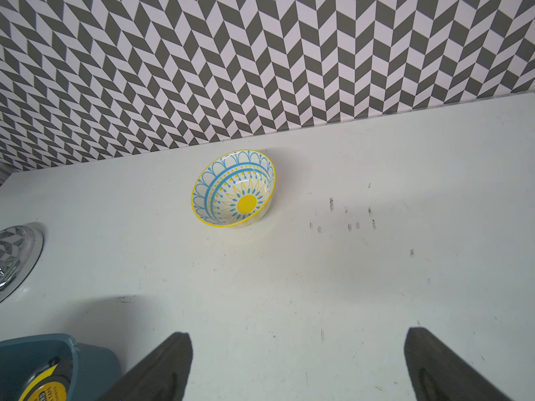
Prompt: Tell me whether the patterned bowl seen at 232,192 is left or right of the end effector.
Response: left

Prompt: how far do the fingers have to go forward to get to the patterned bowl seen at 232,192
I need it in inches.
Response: 10.4 in

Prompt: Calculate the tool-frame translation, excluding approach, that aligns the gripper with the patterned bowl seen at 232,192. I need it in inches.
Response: left by 3.1 in / down by 1.9 in

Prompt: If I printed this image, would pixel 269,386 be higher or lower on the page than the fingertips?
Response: lower

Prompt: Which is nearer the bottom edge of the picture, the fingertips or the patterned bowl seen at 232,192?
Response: the fingertips

